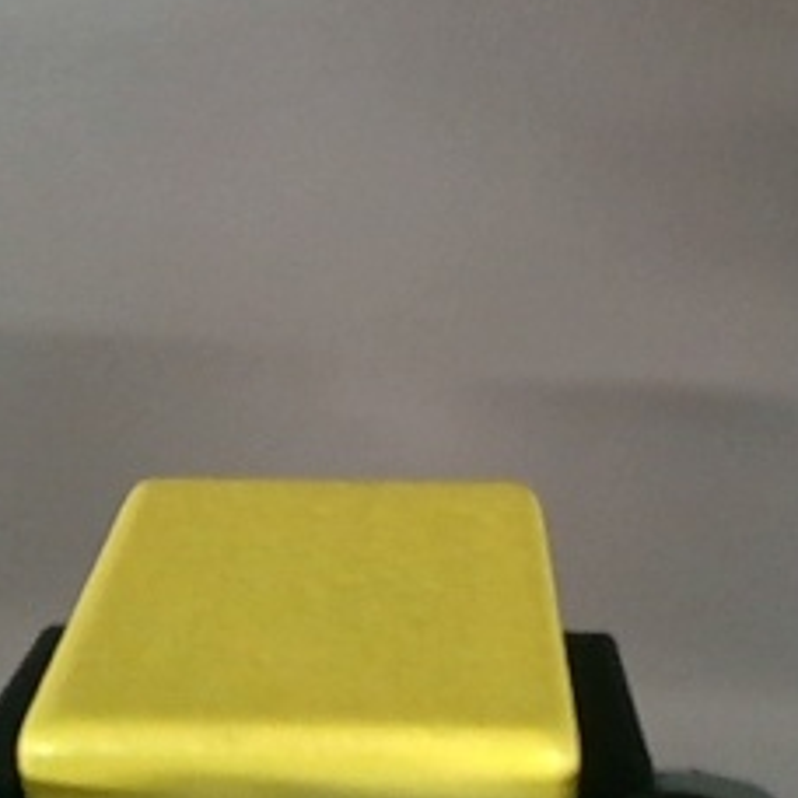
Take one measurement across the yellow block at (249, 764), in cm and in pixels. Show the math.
Physical size ≈ 4.8 cm
Opposite edges: (22, 764), (575, 764)
Size in pixels = 575 − 22 = 553 px
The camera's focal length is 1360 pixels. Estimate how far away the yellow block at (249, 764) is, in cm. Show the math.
Distance = focal length × physical size / size in pixels = 1360 × 4.8 / 553 = 11.8 cm
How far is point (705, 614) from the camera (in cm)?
27.5
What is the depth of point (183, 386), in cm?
27.1
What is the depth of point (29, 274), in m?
0.267
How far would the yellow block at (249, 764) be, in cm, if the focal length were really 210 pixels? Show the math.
Distance = focal length × physical size / size in pixels = 210 × 4.8 / 553 = 1.8 cm
